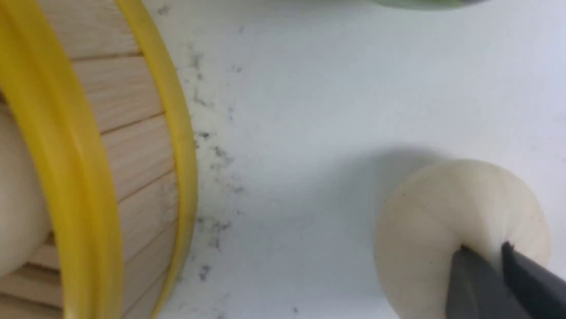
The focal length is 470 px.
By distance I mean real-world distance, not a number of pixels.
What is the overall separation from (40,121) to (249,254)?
9.4 centimetres

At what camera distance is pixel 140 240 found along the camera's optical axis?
128 mm

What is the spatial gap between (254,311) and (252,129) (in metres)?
0.072

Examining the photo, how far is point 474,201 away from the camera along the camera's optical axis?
116 millimetres

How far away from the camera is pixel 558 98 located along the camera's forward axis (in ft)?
0.446

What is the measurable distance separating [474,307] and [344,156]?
0.243 ft

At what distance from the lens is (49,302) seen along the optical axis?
0.530 ft

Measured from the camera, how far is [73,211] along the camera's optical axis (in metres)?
0.104

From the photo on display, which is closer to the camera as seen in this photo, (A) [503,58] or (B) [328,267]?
(A) [503,58]

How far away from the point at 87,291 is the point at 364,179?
0.292 feet

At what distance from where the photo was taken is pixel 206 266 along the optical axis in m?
0.177

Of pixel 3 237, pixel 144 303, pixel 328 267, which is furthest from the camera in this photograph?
pixel 328 267

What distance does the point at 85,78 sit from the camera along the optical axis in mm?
113

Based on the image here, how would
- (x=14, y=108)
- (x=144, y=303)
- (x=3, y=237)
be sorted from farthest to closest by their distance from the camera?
1. (x=144, y=303)
2. (x=3, y=237)
3. (x=14, y=108)

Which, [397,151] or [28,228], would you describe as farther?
[397,151]

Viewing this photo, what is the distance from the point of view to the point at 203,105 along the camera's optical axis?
0.523 feet

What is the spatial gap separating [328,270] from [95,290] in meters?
0.083

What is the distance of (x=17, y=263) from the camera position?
0.131 metres

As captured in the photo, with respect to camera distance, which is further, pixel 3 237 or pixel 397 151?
pixel 397 151

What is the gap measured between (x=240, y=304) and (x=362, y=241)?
0.055 m

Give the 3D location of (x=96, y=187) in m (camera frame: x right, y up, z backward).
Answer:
(-0.041, -0.006, -0.106)

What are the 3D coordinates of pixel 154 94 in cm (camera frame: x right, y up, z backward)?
(-3.8, 1.9, -14.2)

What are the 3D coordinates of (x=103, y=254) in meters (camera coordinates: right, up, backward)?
(-0.041, -0.022, -0.109)
